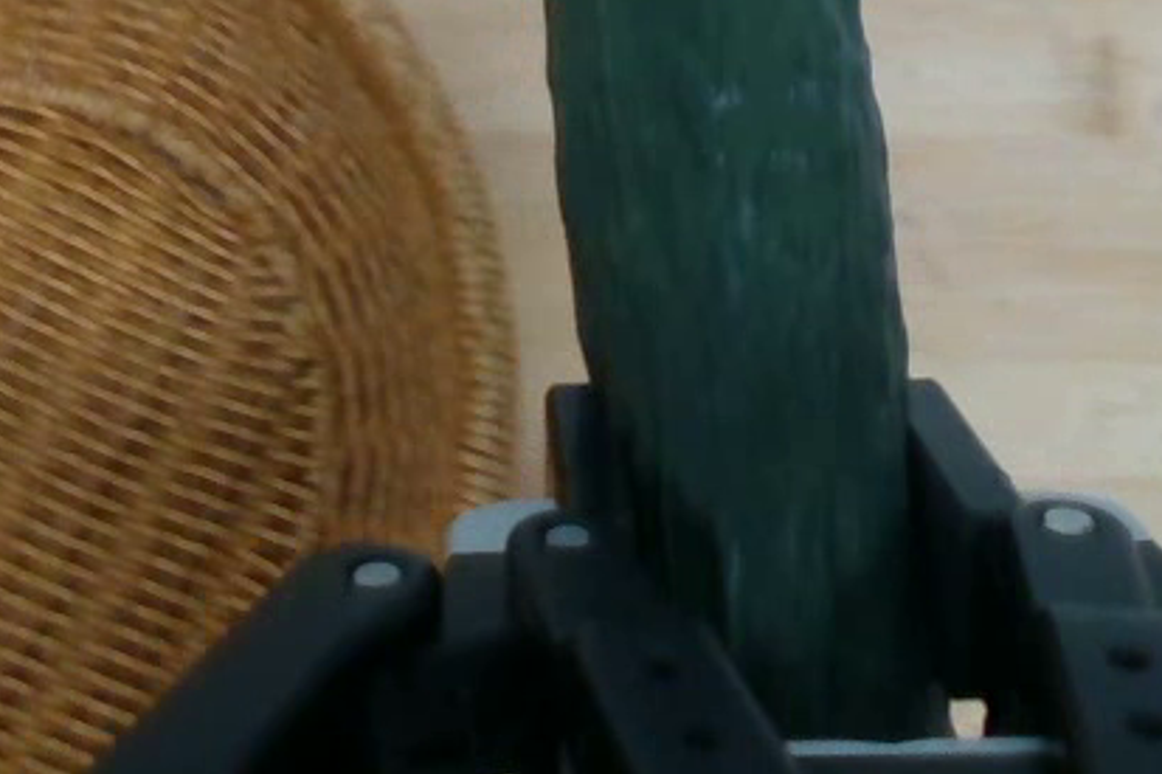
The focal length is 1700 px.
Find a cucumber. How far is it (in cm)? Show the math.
Pixel: (721, 144)
Endpoints: (567, 228), (886, 193)
Size in the image = sqrt((886 - 567)^2 + (228 - 193)^2) = 321 px
Physical size: about 3.2 cm
Depth = focal length * physical size / size in the image = 1700 * 3.2 / 321 = 16.9 cm
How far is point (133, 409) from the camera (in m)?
0.355
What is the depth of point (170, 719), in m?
0.121
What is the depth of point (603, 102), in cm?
16.8
